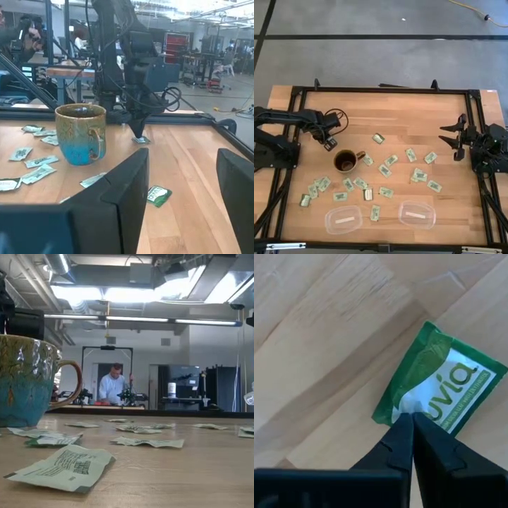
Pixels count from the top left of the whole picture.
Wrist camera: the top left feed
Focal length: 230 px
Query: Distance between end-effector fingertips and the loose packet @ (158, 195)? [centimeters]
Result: Roughly 31.0 cm.
